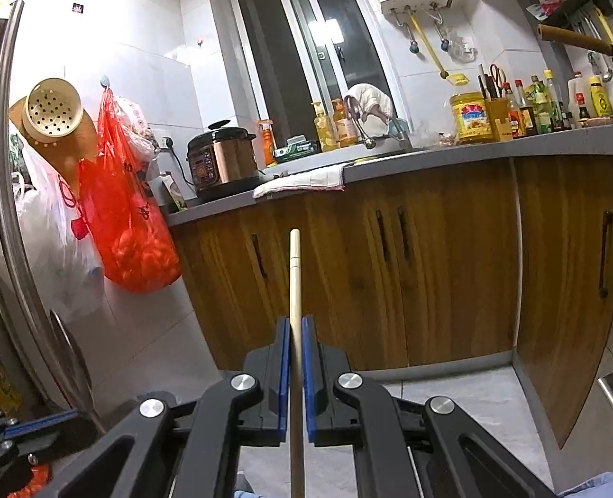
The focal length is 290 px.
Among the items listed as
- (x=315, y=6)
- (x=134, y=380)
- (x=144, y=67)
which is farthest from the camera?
(x=315, y=6)

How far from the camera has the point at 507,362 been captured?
2.719 ft

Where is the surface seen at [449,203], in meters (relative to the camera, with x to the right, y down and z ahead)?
(0.407, -0.132, 0.756)

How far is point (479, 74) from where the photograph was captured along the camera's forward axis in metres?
0.939

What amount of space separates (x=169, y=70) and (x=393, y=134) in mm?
1100

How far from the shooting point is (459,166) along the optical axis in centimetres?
71.9

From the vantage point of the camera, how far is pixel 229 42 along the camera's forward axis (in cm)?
131.1

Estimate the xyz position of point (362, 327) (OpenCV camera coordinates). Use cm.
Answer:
(18.7, 25.8, 93.4)

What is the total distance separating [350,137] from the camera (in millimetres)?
1341

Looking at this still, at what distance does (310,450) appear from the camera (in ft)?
2.512

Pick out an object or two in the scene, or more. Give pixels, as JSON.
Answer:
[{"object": "single wooden chopstick", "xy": [295, 352]}]

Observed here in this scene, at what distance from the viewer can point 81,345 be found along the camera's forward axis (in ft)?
1.999

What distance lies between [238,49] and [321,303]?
150.8cm

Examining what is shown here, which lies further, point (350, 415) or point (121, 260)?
point (121, 260)

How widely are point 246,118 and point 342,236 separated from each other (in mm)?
944

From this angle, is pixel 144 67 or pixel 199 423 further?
pixel 144 67

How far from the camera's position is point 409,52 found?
1.102 m

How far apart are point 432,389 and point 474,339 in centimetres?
23.7
